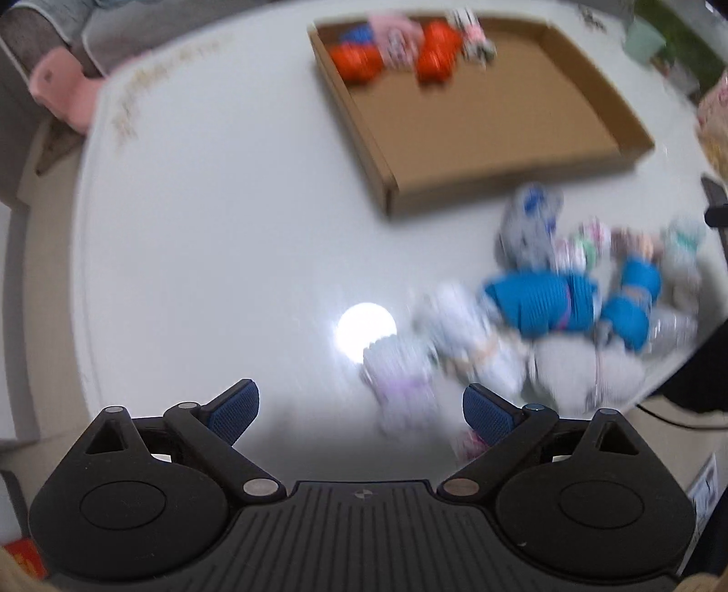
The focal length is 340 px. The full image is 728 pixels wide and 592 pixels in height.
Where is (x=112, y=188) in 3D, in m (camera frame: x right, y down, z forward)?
(-0.248, -0.117, 0.251)

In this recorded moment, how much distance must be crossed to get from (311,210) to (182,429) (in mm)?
200

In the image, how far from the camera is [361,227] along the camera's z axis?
0.804ft

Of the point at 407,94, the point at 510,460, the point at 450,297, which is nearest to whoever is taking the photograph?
the point at 510,460

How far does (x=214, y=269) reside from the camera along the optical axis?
0.238 metres

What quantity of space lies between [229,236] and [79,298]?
167 millimetres

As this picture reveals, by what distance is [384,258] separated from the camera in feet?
0.789

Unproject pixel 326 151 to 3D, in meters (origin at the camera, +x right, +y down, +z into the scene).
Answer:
(-0.033, -0.128, 0.259)

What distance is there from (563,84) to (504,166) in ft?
0.718

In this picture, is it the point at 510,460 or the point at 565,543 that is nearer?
the point at 565,543

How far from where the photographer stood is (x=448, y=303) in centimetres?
20.5

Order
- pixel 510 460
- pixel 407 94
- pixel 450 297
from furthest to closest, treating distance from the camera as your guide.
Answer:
pixel 407 94
pixel 450 297
pixel 510 460

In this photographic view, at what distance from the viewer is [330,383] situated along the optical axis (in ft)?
0.731

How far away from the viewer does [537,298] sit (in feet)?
0.675

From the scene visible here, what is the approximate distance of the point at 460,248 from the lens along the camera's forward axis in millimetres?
242

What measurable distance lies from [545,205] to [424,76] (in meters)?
0.170

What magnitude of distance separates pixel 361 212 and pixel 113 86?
41.0 cm

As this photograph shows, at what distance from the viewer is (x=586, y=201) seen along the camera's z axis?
0.256m

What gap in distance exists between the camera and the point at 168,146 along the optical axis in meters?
0.260

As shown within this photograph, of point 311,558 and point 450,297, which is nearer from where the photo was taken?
point 311,558

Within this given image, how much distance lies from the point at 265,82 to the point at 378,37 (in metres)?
0.122

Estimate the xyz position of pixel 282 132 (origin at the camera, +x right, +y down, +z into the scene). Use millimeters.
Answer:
(-73, -153, 264)

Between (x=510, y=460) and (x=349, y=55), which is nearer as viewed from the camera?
(x=510, y=460)
